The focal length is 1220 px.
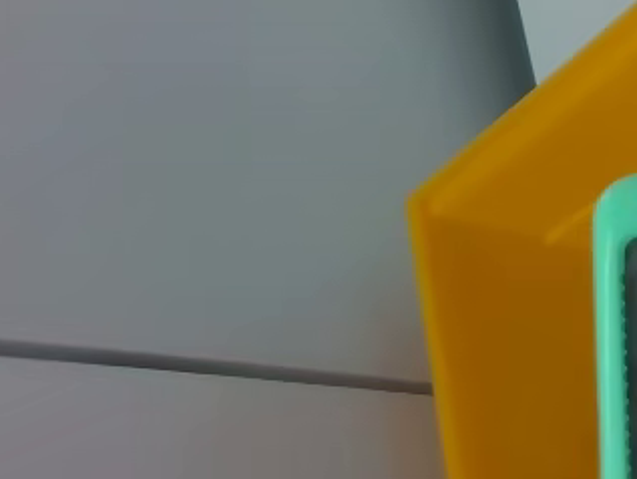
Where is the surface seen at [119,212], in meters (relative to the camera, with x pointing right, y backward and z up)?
(-0.075, -0.468, 0.010)

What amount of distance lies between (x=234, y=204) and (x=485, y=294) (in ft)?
0.377

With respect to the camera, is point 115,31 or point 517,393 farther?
point 115,31

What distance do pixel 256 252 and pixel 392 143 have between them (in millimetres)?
112

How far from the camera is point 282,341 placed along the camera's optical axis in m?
0.471

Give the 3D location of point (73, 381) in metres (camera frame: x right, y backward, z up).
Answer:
(-0.083, -0.419, -0.048)

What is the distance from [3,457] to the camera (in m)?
0.393

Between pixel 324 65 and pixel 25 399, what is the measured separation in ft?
0.792

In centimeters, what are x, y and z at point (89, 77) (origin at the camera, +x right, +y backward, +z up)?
(-9.3, -50.1, 6.6)

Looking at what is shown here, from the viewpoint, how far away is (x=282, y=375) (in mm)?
462

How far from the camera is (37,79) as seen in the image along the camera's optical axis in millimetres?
488

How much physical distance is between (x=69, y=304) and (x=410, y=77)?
9.57 inches

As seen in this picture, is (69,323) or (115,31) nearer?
(69,323)

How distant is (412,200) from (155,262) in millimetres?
100

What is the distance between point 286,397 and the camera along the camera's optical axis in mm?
457

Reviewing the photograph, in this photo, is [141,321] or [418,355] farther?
[418,355]

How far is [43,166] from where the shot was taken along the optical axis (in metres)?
0.464

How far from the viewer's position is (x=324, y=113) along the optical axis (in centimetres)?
56.0

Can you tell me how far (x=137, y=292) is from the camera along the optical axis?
45.1cm

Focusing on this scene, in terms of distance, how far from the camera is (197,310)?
1.509 feet

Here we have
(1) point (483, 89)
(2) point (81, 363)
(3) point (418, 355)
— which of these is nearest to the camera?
(2) point (81, 363)

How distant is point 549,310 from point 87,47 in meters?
0.218

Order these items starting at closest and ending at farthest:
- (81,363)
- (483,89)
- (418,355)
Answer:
(81,363) → (418,355) → (483,89)
